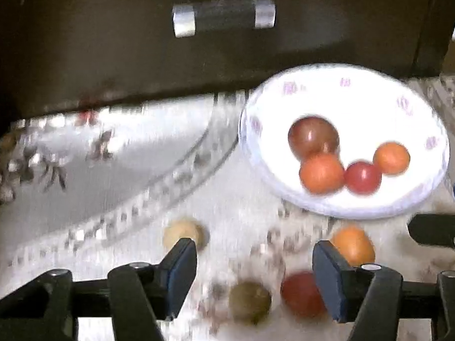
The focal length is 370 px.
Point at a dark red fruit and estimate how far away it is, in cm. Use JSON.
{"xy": [313, 135], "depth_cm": 28.4}
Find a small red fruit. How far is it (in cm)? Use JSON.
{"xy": [362, 177], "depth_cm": 27.0}
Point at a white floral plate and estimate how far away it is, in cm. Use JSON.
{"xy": [417, 109], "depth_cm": 32.4}
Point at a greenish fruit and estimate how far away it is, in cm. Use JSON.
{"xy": [249, 301], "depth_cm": 21.3}
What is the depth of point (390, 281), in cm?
9.4
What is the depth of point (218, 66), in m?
0.358
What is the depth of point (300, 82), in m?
0.355
